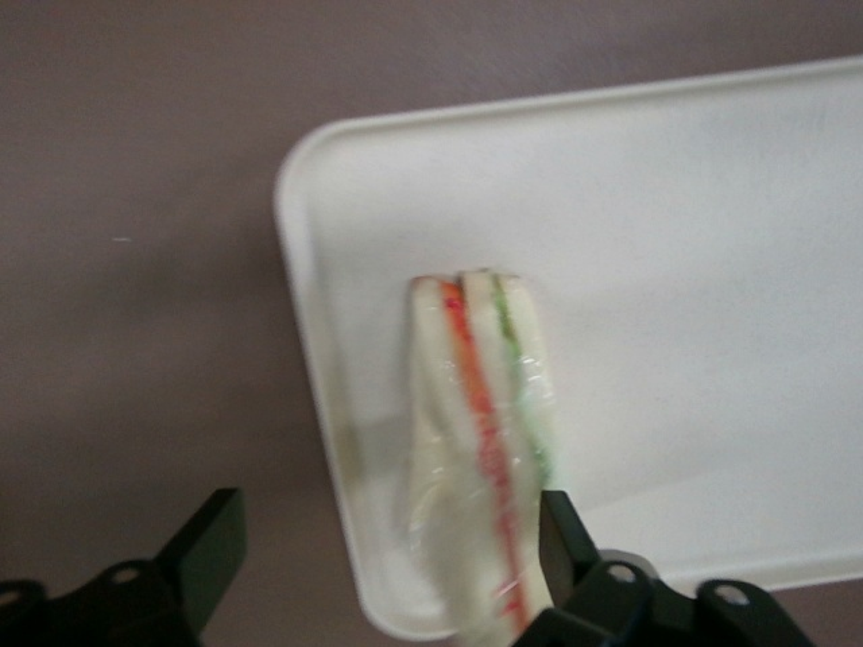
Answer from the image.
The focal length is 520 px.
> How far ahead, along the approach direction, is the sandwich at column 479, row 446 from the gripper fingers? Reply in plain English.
About 3.5in.
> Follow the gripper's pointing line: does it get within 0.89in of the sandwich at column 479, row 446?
no
